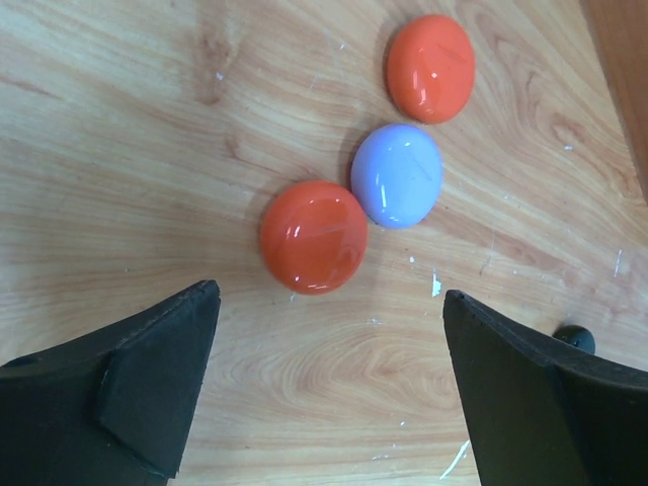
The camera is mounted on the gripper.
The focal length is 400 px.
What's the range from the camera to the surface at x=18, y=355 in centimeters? 13.0 cm.
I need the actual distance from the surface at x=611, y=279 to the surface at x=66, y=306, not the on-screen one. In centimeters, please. 43.1 cm.
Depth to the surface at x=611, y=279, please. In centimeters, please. 37.3 cm.
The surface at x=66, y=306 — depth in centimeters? 13.5 cm.
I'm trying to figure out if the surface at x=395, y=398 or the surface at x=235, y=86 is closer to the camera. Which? The surface at x=235, y=86.
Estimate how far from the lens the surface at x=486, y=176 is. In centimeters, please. 24.5 cm.
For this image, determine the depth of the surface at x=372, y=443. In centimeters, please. 23.0 cm.
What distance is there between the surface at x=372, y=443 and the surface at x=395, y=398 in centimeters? 2.9 cm.
